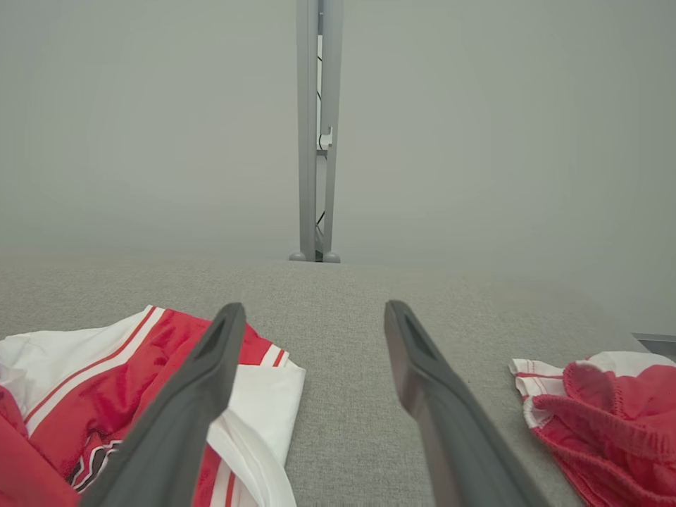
Say which is more distant from the camera: the spot at pixel [412, 229] or the garment at [93, 401].
Answer: the spot at pixel [412, 229]
The spot at pixel [551, 329] farther than the spot at pixel [334, 467] by?
Answer: 16.2 centimetres
which of the spot at pixel [251, 385] and the spot at pixel [72, 29] does the camera see from farther away
Answer: the spot at pixel [72, 29]
